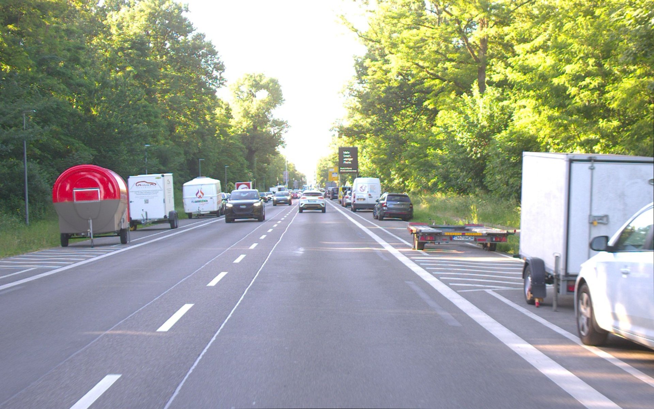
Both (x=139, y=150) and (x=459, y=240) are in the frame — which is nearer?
(x=459, y=240)

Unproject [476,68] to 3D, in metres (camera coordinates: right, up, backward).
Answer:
(9.62, 8.30, -74.12)

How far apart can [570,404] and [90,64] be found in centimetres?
6580

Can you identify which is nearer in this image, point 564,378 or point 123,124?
point 564,378

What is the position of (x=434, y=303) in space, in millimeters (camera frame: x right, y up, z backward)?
(1491, -1391, -15906)

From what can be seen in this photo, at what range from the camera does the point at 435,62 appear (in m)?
73.2

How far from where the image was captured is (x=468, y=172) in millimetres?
79704

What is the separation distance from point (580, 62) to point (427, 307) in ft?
86.5

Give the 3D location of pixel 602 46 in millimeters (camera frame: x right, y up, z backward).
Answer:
(9195, 5059, -38675)

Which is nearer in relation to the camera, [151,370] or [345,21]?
[151,370]

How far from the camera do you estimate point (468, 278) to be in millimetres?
20370

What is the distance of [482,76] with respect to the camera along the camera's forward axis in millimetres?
74973

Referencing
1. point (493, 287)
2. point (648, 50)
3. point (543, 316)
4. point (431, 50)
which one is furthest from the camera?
point (431, 50)

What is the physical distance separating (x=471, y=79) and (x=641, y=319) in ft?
211

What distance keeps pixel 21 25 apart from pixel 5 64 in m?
3.64

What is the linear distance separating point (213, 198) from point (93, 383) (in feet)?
207

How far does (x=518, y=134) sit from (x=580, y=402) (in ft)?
151

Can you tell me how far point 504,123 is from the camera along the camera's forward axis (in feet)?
214

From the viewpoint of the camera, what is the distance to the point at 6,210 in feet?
166

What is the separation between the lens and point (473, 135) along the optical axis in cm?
6495

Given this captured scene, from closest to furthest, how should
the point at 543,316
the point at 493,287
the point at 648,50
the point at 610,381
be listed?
the point at 610,381 → the point at 543,316 → the point at 493,287 → the point at 648,50

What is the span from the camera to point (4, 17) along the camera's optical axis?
162 feet

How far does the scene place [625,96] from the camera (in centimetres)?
3860
